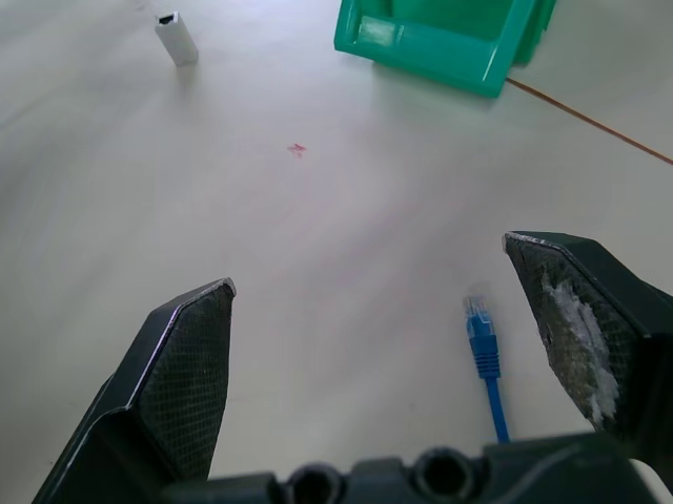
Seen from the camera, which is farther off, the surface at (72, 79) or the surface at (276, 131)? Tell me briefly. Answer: The farther one is the surface at (72, 79).
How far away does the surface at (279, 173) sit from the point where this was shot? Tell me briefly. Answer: Roughly 270 millimetres.
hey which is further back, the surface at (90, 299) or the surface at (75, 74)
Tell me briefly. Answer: Probably the surface at (75, 74).
